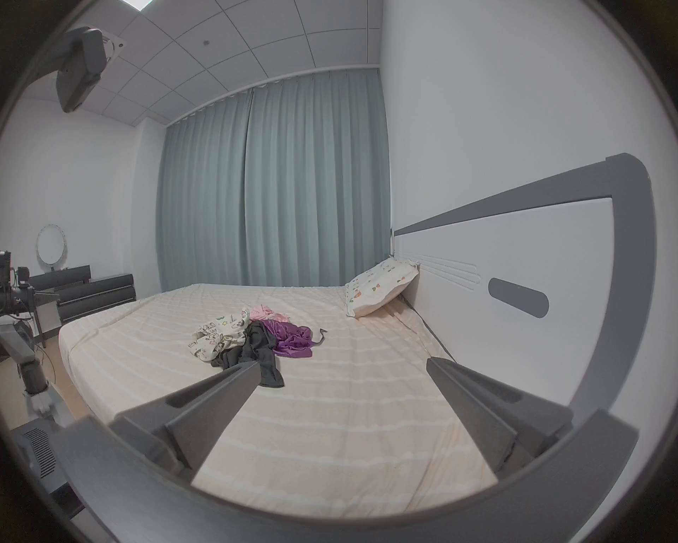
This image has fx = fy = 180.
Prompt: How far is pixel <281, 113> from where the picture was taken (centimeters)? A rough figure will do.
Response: It's 165cm away.

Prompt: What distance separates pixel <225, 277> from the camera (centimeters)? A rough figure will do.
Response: About 200cm.

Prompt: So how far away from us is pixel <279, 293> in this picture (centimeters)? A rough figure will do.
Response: Estimated at 134cm.

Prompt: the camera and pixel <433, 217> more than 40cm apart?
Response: yes

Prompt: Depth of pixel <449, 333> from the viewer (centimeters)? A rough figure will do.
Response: Around 49cm.

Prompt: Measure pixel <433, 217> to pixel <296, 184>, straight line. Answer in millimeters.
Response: Just about 1531mm.

